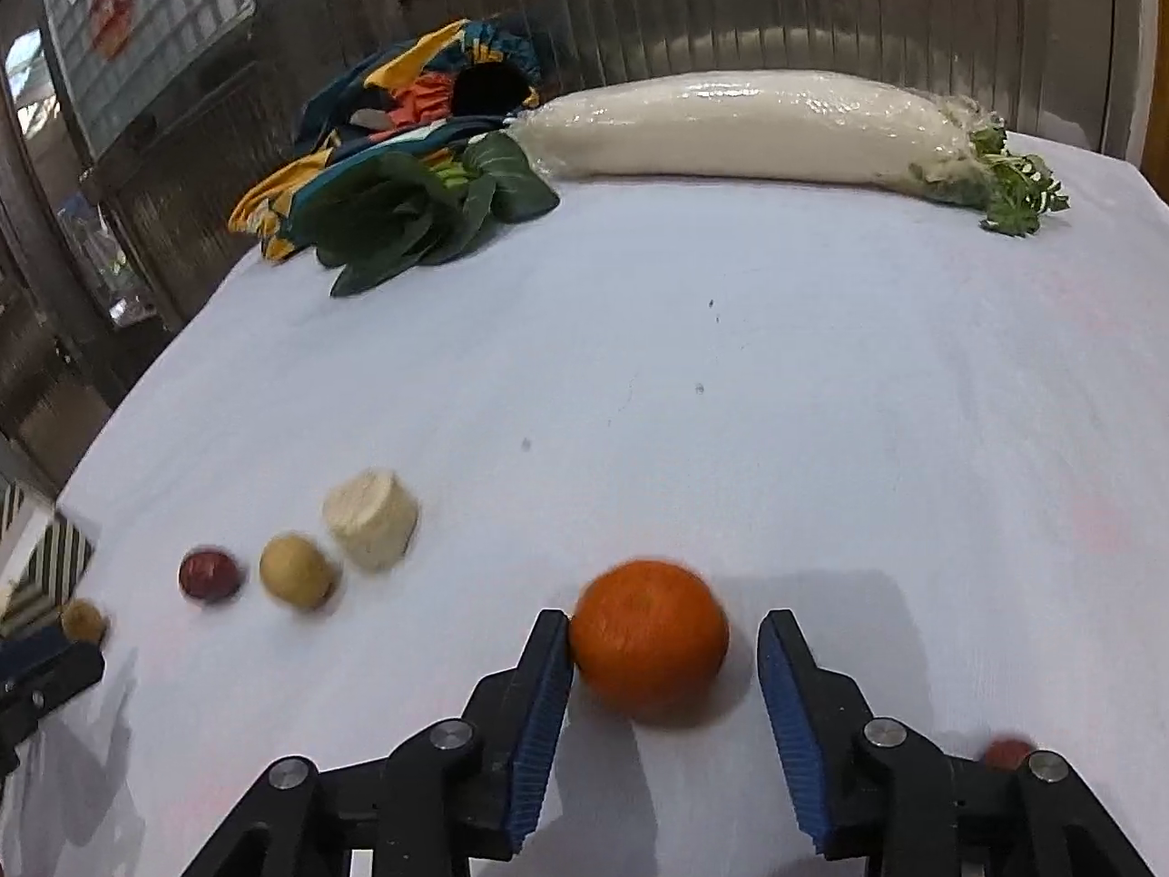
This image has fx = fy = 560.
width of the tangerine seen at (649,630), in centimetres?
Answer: 3.2cm
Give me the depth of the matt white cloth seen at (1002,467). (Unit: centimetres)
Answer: 14.8cm
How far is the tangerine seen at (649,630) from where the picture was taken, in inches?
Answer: 4.2in
